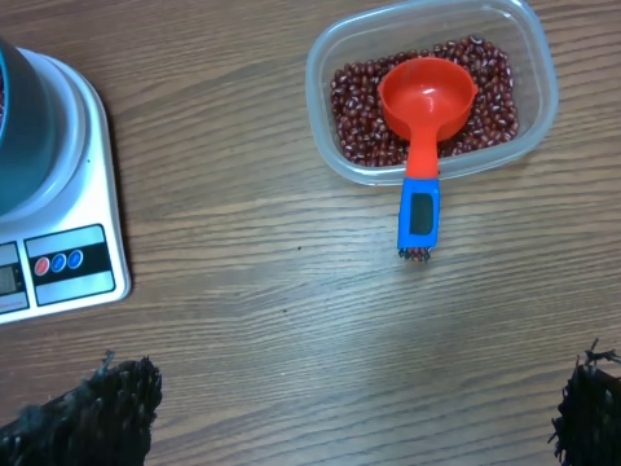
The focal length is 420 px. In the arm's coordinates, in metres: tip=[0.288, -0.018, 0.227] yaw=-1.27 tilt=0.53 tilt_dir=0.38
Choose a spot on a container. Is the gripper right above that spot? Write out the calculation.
Container: at (404, 26)
Where the gripper would land: (381, 306)
Error right in the image ≈ 0.017 m
Error up in the image ≈ 0.196 m
Image right, in the arm's axes = (cos(yaw), sin(yaw)) = (cos(-1.27), sin(-1.27)) = (0.296, -0.955)
Image up, in the arm's axes = (-sin(yaw), cos(yaw)) = (0.955, 0.296)
Move = error right × image right + error up × image up = 0.017 × (0.296, -0.955) + 0.196 × (0.955, 0.296) = (0.192, 0.042) m
Target = tip + move = (0.288, -0.018) + (0.192, 0.042) = (0.480, 0.024) m
Distance to move = √(0.192² + 0.042²) = 0.197 m
Lined up (within 0.02 m)? 0.197 ≥ 0.02, so no
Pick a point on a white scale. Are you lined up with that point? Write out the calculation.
White scale: at (39, 259)
Where the gripper would land: (381, 306)
Error right in the image ≈ -0.274 m
Error up in the image ≈ 0.036 m
Image right, in the arm's axes = (cos(yaw), sin(yaw)) = (cos(-1.27), sin(-1.27)) = (0.296, -0.955)
Image up, in the arm's axes = (-sin(yaw), cos(yaw)) = (0.955, 0.296)
Move = error right × image right + error up × image up = -0.274 × (0.296, -0.955) + 0.036 × (0.955, 0.296) = (-0.047, 0.272) m
Target = tip + move = (0.288, -0.018) + (-0.047, 0.272) = (0.241, 0.254) m
Distance to move = √((-0.047)² + 0.272²) = 0.276 m
Lined up (within 0.02 m)? 0.276 ≥ 0.02, so no
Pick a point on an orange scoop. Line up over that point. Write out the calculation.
Orange scoop: at (427, 88)
Where the gripper would land: (381, 306)
Error right in the image ≈ 0.035 m
Error up in the image ≈ 0.164 m
Image right, in the arm's axes = (cos(yaw), sin(yaw)) = (cos(-1.27), sin(-1.27)) = (0.296, -0.955)
Image up, in the arm's axes = (-sin(yaw), cos(yaw)) = (0.955, 0.296)
Move = error right × image right + error up × image up = 0.035 × (0.296, -0.955) + 0.164 × (0.955, 0.296) = (0.167, 0.015) m
Target = tip + move = (0.288, -0.018) + (0.167, 0.015) = (0.455, -0.003) m
Distance to move = √(0.167² + 0.015²) = 0.168 m
Lined up before moving (within 0.02 m)? 0.168 ≥ 0.02, so no
